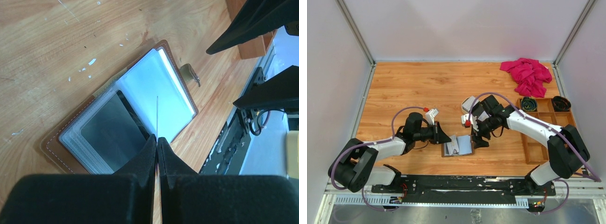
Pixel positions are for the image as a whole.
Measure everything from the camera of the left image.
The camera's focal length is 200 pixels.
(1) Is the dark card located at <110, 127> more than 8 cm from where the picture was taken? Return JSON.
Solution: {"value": true}
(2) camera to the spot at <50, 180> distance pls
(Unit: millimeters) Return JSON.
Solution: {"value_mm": 34}
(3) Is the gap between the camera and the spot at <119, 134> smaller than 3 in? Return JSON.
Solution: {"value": false}
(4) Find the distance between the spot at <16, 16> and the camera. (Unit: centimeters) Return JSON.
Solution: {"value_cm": 13.8}
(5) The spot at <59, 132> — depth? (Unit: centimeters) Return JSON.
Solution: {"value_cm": 15.1}
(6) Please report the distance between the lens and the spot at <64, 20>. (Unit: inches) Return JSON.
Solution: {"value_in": 6.3}
